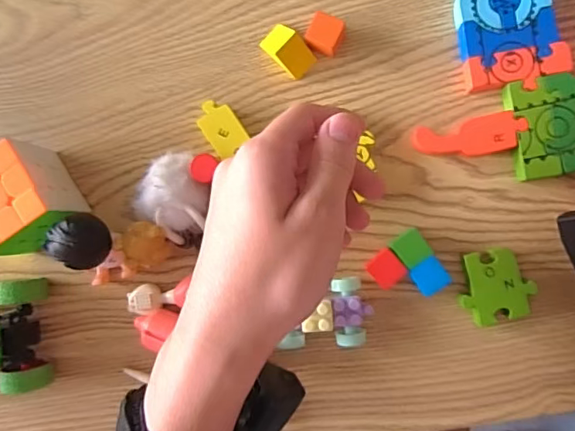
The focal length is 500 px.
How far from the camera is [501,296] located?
319 mm

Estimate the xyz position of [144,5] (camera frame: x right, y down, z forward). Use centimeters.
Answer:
(-10.5, -15.4, 36.8)

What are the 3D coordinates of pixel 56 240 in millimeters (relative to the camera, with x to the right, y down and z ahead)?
(-141, 15, 305)

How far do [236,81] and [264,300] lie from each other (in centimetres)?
20.7

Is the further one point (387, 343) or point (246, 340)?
point (387, 343)

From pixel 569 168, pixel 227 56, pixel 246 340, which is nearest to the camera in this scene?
pixel 246 340

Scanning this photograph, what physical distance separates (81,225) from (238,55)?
0.527ft

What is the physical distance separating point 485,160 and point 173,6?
0.25 metres

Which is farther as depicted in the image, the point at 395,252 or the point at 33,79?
the point at 33,79

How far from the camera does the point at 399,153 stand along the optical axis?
34.4 cm

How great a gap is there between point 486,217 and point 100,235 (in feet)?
0.83

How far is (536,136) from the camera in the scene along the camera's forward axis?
0.32m

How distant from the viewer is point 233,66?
1.184 feet

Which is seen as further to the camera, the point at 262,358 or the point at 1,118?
the point at 1,118

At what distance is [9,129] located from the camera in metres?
0.38

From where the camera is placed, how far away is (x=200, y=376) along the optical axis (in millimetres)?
199

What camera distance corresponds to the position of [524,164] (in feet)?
1.05

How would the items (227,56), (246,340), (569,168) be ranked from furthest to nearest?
(227,56)
(569,168)
(246,340)

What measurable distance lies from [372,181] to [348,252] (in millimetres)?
85

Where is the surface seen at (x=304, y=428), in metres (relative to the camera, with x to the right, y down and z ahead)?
(0.012, 0.149, 0.350)

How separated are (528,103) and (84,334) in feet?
1.13

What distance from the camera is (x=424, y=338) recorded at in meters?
0.34

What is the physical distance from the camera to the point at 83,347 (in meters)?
0.37
